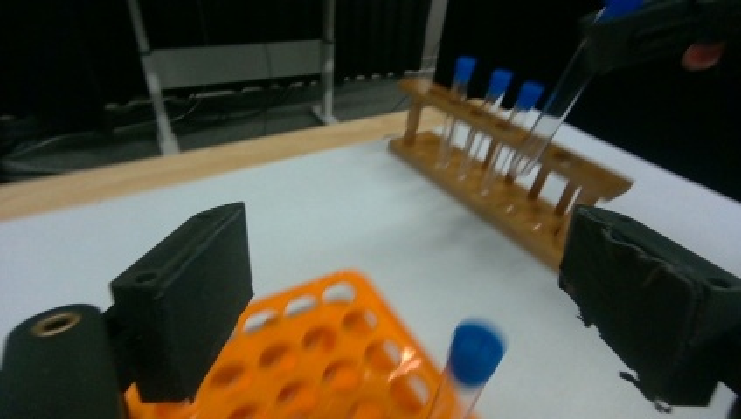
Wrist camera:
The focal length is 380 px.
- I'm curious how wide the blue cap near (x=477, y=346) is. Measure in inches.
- 0.6 in
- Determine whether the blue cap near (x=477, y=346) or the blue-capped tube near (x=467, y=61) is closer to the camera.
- The blue cap
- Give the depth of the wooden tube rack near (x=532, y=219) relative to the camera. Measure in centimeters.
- 35.0 cm
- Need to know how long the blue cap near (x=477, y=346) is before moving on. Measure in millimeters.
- 21 mm
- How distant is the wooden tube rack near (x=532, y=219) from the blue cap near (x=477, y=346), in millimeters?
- 261 mm
